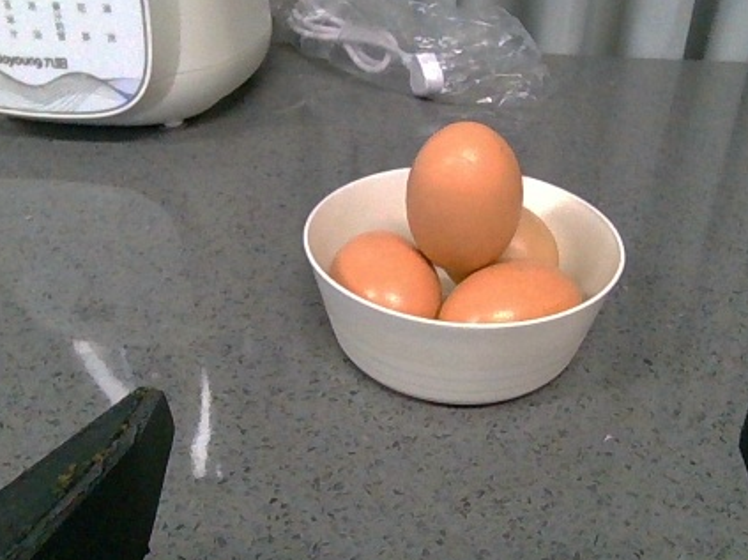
Along where the gripper points, the separation between its tips and the white bowl at [465, 352] is 4 inches.
To grasp the white bowl at [465, 352], the jaws have to slide right.
